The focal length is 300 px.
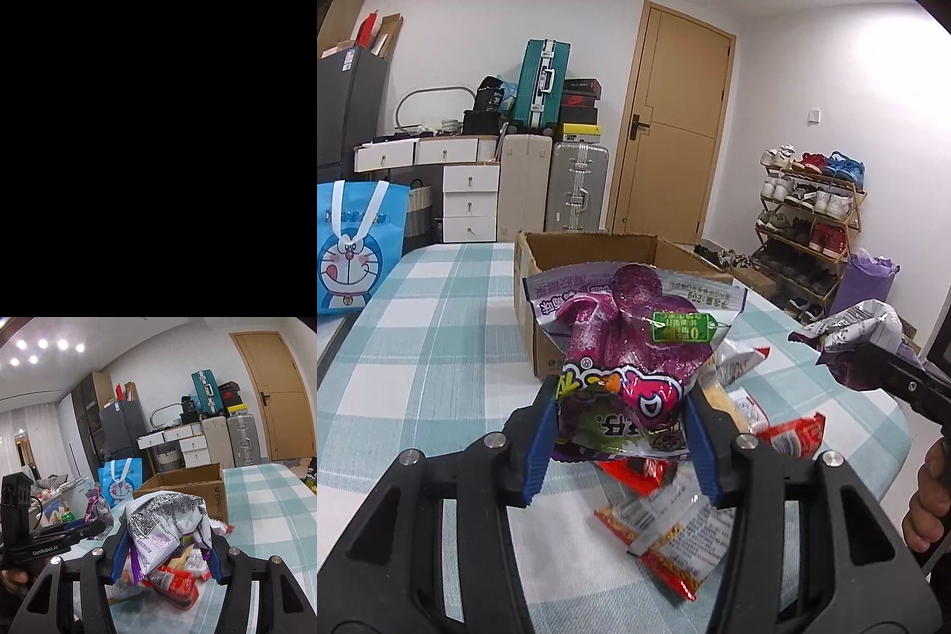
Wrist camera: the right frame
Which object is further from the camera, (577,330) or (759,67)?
(759,67)

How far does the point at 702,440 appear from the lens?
8.3 centimetres

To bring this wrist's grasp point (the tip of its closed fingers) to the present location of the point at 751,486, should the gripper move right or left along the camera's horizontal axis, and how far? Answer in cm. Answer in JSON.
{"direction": "right", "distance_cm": 3.5}

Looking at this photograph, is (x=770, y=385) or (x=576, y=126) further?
(x=576, y=126)

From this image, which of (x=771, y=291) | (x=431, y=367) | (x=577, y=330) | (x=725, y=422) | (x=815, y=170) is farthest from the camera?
(x=771, y=291)

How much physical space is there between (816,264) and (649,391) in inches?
101.37

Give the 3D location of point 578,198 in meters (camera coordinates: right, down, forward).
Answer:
(-0.425, -0.925, 2.179)

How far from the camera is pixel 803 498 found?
0.063 m

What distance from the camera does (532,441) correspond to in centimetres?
7.8

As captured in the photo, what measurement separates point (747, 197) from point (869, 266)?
161.1cm

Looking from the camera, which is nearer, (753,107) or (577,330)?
(577,330)

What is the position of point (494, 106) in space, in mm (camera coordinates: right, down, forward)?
(-1075, -1636, 1728)

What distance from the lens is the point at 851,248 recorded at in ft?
6.097

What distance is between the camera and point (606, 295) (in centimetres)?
12.7

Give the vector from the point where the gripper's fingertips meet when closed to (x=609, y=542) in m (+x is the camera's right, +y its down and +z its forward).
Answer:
(-0.011, 0.152, 0.059)

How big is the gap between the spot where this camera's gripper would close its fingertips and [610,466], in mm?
129

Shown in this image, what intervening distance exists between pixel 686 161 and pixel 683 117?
488 millimetres

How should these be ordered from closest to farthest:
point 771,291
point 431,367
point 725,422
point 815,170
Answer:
point 725,422, point 431,367, point 815,170, point 771,291

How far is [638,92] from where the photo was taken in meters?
2.274

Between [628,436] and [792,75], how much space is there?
341.6 cm

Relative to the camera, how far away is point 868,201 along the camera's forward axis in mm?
1672

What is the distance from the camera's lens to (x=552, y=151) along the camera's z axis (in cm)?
196.1

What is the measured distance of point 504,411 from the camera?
11.67 inches

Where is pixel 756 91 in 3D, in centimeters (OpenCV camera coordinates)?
(137.2, -241.3, 237.2)

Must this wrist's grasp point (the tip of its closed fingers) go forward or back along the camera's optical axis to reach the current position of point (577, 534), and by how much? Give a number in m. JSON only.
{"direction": "forward", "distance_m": 0.064}

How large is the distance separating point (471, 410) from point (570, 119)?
2450 mm

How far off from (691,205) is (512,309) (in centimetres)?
308.7
